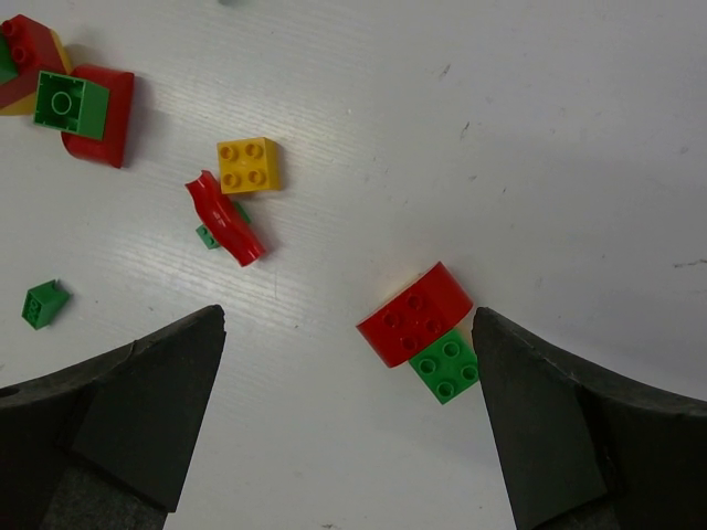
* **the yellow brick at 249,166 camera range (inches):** 10.3
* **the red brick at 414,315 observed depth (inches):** 9.3
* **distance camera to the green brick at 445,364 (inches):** 9.3
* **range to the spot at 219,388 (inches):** 11.8
